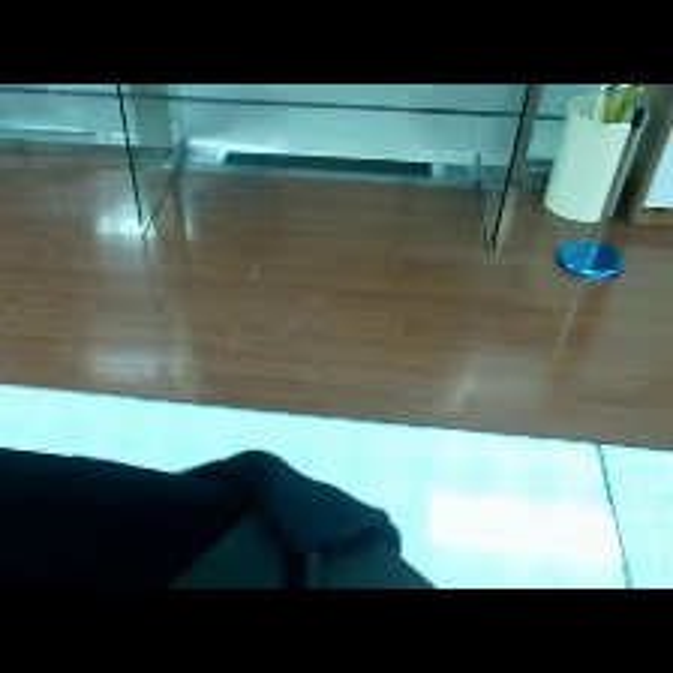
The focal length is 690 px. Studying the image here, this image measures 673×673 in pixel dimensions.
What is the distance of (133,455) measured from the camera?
90.5 cm
